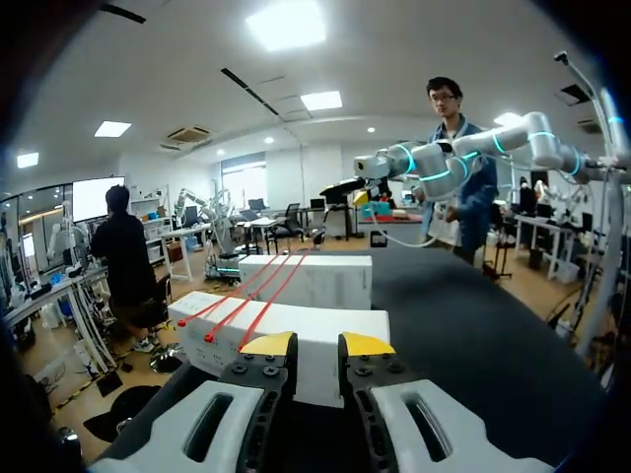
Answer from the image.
- Which one is deeper in the image, point x=346, y=79 or point x=413, y=240? Return JSON.
- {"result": "point x=346, y=79"}
- Please determine whether point x=218, y=233 is closer to the camera than point x=308, y=238. Return JSON.
- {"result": true}
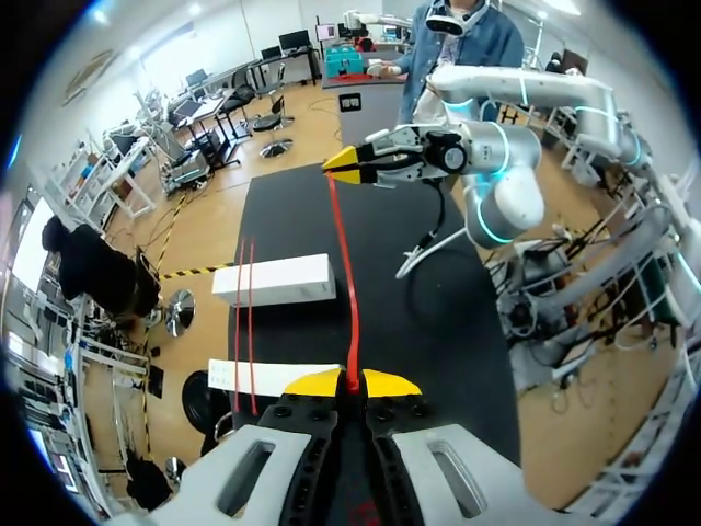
- Which one is deeper in the image, point x=329, y=117 or point x=483, y=307? Return JSON.
- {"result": "point x=329, y=117"}
- Please determine whether point x=449, y=301 is closer to the camera than point x=170, y=306. Return JSON.
- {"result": true}
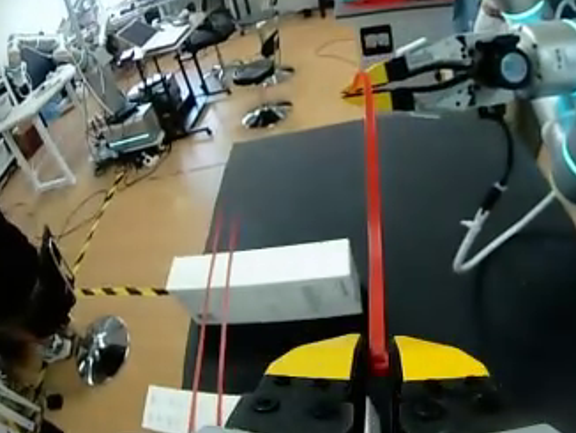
- Which one is deeper in the image, point x=223, y=94 or point x=152, y=234? Return JSON.
- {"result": "point x=223, y=94"}
- Please determine whether point x=340, y=76 is closer to the camera than point x=421, y=304. Return JSON.
- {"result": false}
